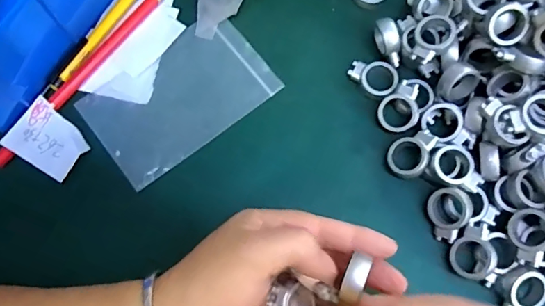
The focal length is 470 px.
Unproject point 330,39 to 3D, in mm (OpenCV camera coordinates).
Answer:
(43, -83, 346)

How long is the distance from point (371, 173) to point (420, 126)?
0.04 meters

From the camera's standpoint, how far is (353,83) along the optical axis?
333 millimetres

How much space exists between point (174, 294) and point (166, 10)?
0.21 metres

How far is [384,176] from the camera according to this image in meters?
0.31

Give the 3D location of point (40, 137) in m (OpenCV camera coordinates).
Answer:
(-0.156, -0.011, 0.317)

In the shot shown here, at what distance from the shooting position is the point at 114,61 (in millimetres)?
339

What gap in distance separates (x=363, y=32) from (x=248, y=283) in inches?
8.16

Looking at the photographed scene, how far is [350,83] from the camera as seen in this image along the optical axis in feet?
1.10

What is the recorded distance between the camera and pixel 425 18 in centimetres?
31.8

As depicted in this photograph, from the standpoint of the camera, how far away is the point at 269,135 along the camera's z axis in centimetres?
32.5

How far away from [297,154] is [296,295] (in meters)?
0.10

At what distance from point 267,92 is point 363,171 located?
0.09 m

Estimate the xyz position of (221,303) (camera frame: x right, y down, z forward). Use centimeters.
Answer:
(-2.4, 7.2, 22.5)

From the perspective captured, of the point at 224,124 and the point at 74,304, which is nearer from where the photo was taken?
the point at 74,304

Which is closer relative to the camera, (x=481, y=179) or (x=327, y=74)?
(x=481, y=179)

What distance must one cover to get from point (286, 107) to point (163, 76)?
0.297 ft

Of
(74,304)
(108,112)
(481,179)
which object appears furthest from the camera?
(108,112)

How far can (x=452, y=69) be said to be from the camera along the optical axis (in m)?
0.31

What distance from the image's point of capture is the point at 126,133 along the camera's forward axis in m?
0.33

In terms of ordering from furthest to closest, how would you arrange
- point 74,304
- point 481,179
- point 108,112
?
point 108,112, point 481,179, point 74,304

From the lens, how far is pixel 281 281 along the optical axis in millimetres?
256

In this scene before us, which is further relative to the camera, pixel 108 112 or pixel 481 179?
pixel 108 112
